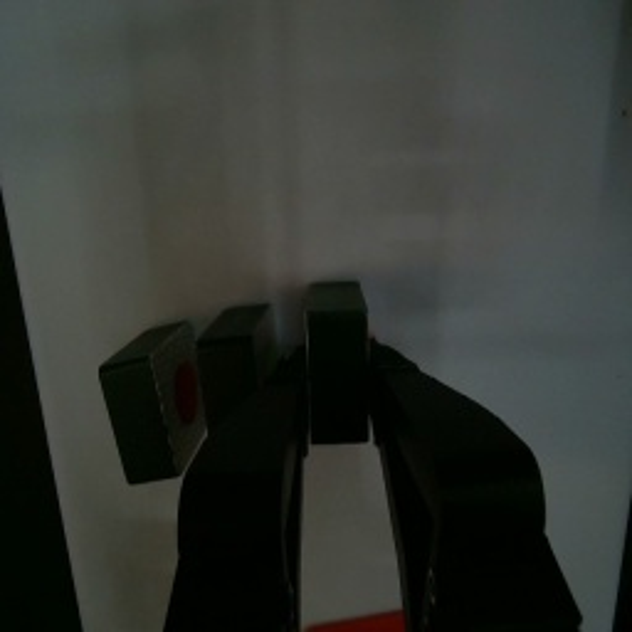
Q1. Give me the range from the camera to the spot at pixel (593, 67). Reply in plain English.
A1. It's roughly 0.138 m from the lens.

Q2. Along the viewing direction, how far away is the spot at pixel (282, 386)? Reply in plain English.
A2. About 0.109 m.

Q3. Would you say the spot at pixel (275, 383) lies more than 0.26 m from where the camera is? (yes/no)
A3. no

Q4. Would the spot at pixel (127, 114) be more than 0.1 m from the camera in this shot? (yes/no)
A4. yes

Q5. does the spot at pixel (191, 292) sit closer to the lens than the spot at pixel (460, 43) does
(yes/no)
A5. no

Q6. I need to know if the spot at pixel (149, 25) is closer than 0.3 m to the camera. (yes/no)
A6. yes

